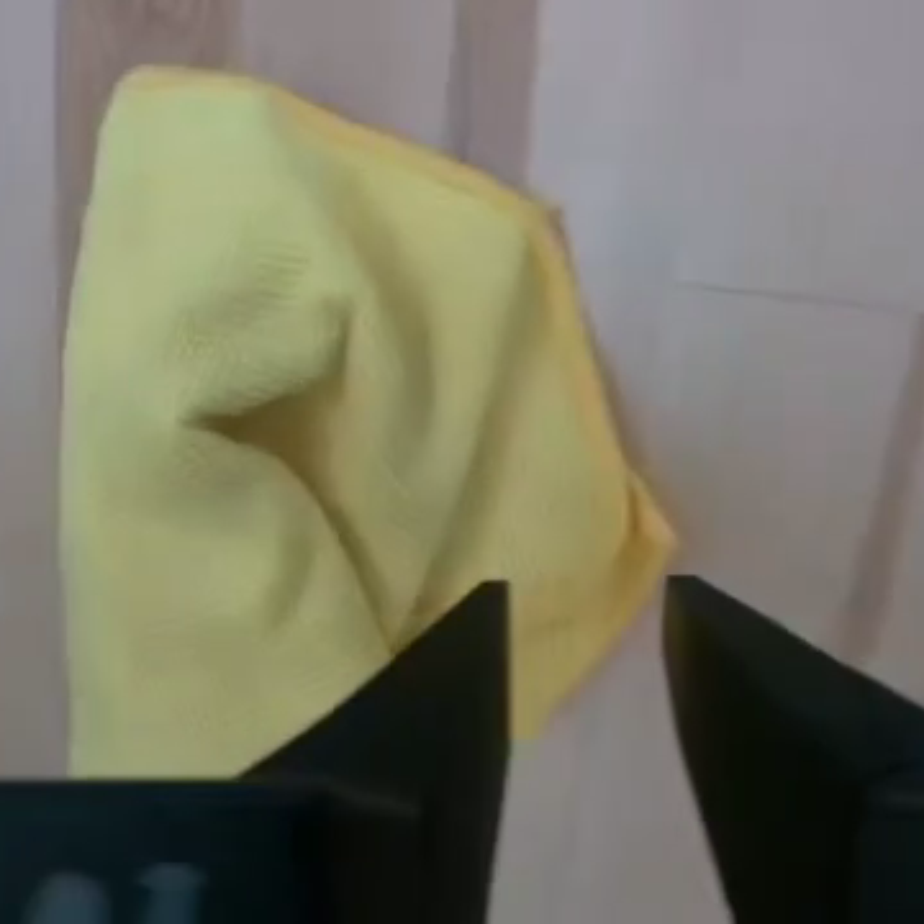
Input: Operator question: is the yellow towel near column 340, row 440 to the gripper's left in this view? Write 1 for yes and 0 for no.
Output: 1
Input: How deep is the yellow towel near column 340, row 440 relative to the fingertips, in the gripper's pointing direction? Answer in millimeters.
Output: 48 millimeters more.
